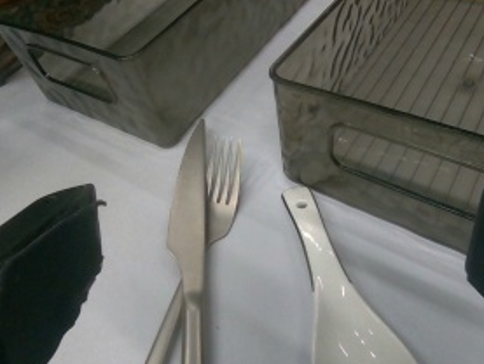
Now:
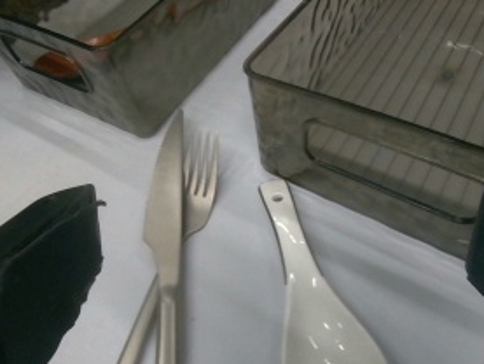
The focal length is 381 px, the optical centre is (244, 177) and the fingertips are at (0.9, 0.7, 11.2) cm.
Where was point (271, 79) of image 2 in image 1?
[297, 84]
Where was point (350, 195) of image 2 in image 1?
[375, 202]
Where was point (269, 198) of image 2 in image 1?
[293, 205]
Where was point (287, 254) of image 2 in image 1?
[313, 261]
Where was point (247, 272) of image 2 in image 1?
[272, 279]
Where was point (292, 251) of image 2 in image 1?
[318, 258]
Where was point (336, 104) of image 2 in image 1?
[363, 106]
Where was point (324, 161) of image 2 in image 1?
[349, 167]
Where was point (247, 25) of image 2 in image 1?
[265, 39]
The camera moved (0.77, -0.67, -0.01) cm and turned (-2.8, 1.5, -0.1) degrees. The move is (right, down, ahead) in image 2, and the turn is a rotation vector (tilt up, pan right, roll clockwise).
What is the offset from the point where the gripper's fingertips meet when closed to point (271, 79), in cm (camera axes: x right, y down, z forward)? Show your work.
In image 1: (297, 84)
Lens distortion: small
Without the rotation = (297, 84) rotated by (2.8, -1.5, 0.1) degrees = (288, 64)
Shift in x = 288 − 271 = 17 px
Pixels from centre = 288 − 244 = 44 px
Depth = (focal length × move right − pixels from centre × move ahead) / shift = (381 × 0.77 − 44 × (-0.01)) / 17 = (293.37 − (-0.44)) / 17 = 293.81 / 17 = 17.3 cm
Right of the camera = (x − centre x) × depth / focal length = (271 − 244) × 17.3 / 381 = 1.2 cm
Down from the camera = (y − centre y) × depth / focal length = (79 − 177) × 17.3 / 381 = -4.4 cm
From the fingertips = (right, down, depth) − fingertips = (1.2, -4.4, 17.3) − (0.9, 0.7, 11.2) = (0.3, -5.1, 6.1) cm
If I closed now, would that point be between the fingertips? no
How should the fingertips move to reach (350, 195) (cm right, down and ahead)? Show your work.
In image 1: (375, 202)
Lens distortion: small
Without the rotation = (375, 202) rotated by (2.8, -1.5, 0.1) degrees = (364, 183)
Shift in x = 364 − 350 = 14 px
Pixels from centre = 364 − 244 = 120 px
Depth = (focal length × move right − pixels from centre × move ahead) / shift = (381 × 0.77 − 120 × (-0.01)) / 14 = (293.37 − (-1.2)) / 14 = 294.57 / 14 = 21.0 cm
Right of the camera = (x − centre x) × depth / focal length = (350 − 244) × 21.0 / 381 = 5.8 cm
Down from the camera = (y − centre y) × depth / focal length = (195 − 177) × 21.0 / 381 = 1.0 cm
From the fingertips = (right, down, depth) − fingertips = (5.8, 1.0, 21.0) − (0.9, 0.7, 11.2) = (4.9, 0.3, 9.8) cm
If I closed now, would that point be between the fingertips? no
